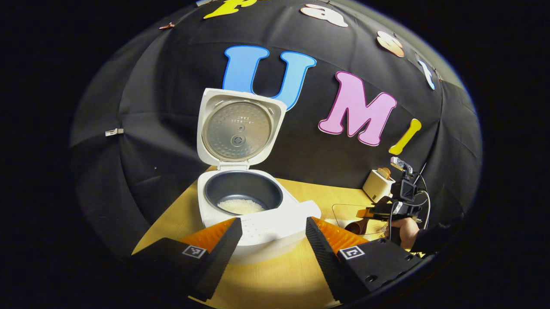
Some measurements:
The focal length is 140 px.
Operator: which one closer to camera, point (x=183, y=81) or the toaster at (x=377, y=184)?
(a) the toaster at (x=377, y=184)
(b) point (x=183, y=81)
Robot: (b)
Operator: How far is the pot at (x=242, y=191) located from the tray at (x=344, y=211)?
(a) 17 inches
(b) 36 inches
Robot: (a)
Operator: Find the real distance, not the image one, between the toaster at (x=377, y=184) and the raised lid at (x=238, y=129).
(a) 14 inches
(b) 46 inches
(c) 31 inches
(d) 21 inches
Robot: (c)
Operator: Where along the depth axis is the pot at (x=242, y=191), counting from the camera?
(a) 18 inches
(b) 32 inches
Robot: (a)
